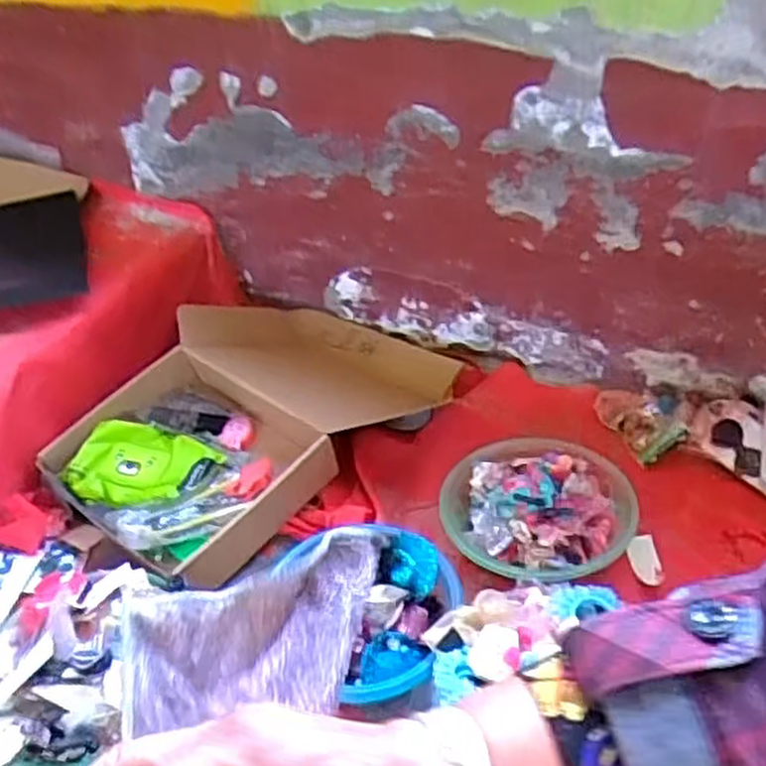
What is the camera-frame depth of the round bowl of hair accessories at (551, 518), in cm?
98.5
